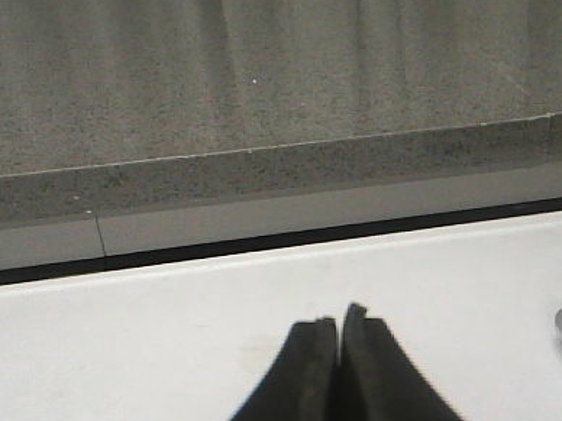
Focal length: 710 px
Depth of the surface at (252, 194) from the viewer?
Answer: 22.7 inches
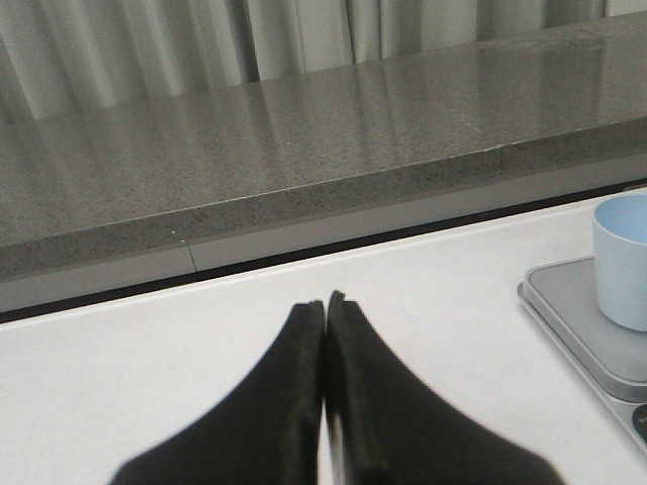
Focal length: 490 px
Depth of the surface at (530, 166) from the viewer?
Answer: 23.0 inches
